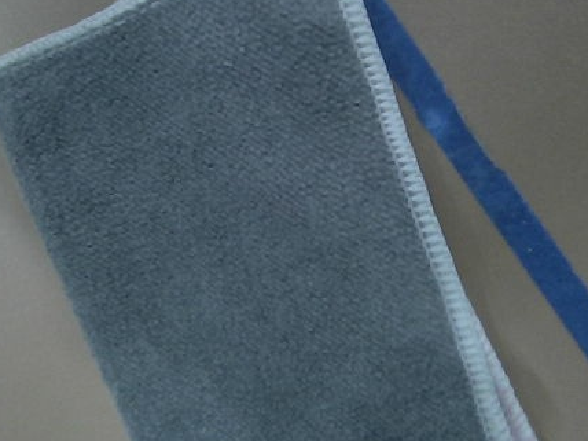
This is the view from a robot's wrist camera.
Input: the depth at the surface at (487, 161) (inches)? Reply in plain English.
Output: Looking through the camera, the surface at (487, 161) is about 7 inches away.
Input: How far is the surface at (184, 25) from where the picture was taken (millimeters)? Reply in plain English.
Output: The distance from the camera to the surface at (184, 25) is 182 millimeters.
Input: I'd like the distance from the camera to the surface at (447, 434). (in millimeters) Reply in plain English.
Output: Seen from the camera, the surface at (447, 434) lies at a depth of 184 millimeters.
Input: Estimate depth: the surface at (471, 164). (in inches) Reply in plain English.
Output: Along the camera's viewing axis, the surface at (471, 164) is 7 inches out.
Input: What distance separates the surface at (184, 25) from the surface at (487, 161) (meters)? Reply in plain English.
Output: As the crow flies, the surface at (184, 25) to the surface at (487, 161) is 0.09 meters.
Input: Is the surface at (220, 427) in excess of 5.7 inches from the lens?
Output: yes
